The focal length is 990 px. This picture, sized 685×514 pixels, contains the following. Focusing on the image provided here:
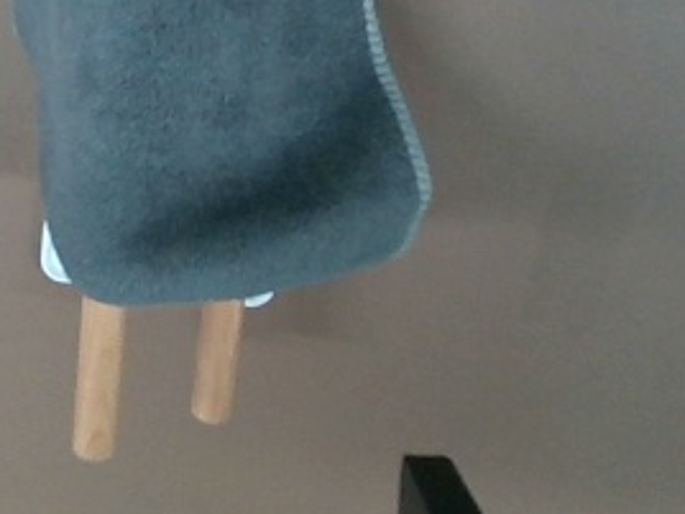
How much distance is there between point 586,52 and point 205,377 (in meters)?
0.210

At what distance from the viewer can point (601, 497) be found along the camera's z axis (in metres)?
0.524

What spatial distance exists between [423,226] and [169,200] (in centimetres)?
17.7

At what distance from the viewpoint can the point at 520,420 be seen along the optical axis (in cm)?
50.2

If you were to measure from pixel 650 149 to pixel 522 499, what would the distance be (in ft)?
0.602

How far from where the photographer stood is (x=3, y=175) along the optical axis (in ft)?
1.394

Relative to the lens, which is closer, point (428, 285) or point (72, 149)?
point (72, 149)

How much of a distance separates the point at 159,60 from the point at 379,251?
9.8 centimetres

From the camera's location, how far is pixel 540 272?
47.1 cm

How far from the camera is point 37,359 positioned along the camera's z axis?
0.465 m

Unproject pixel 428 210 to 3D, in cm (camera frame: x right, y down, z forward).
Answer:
(3.7, -2.1, 45.2)

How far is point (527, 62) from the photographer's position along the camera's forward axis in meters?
0.429

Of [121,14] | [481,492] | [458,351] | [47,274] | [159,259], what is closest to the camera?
[121,14]

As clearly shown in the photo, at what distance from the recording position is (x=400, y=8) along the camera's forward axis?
16.25 inches

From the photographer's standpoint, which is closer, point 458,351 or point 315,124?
point 315,124

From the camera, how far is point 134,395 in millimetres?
478

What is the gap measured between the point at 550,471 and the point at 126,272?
286mm

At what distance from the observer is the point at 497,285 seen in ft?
1.545

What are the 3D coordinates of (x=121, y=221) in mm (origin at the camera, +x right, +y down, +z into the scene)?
(-67, -11, 296)

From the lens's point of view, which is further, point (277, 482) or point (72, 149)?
point (277, 482)

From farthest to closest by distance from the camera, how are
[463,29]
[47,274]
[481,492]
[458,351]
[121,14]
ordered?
[481,492] → [458,351] → [47,274] → [463,29] → [121,14]

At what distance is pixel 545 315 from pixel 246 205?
0.691 ft

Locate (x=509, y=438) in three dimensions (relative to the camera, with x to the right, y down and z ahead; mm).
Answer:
(77, 85, 505)
